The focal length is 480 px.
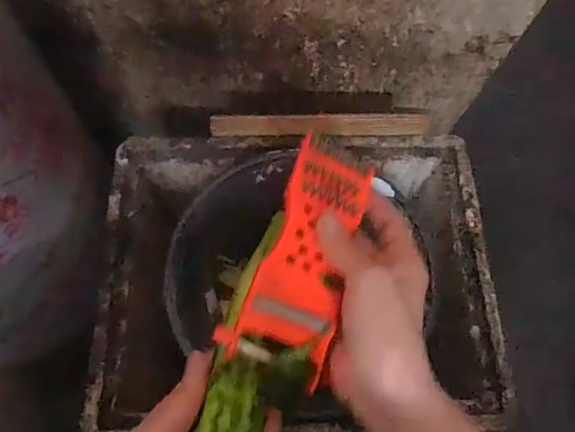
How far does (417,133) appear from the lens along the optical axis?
1.527 feet

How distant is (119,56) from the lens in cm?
51.4

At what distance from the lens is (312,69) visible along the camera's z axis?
0.521 metres

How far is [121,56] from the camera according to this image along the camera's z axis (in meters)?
0.515

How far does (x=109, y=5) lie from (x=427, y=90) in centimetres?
34.4

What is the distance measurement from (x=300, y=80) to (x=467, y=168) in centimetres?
20.8

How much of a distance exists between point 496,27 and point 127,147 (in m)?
0.364

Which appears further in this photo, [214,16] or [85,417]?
[214,16]

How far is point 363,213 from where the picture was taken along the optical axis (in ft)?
1.099

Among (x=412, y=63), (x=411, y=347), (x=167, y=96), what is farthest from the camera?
(x=167, y=96)

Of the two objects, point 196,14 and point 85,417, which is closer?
point 85,417

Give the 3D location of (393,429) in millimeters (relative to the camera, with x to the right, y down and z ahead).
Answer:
(54, 109, 244)

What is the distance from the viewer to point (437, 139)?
0.474 meters

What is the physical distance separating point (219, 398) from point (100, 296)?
7.24 inches

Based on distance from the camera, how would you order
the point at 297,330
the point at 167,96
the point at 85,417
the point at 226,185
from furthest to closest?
the point at 167,96, the point at 226,185, the point at 85,417, the point at 297,330

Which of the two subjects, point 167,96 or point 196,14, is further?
point 167,96

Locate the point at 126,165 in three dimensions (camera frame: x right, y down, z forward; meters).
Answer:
(-0.152, -0.048, 0.454)

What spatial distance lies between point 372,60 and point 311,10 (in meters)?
0.095

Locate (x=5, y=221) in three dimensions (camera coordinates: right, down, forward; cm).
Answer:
(-19.6, 0.4, 33.2)

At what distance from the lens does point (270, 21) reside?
1.494 feet

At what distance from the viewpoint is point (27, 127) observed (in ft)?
1.088

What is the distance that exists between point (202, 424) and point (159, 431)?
0.023 m

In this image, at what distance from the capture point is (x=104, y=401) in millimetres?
381
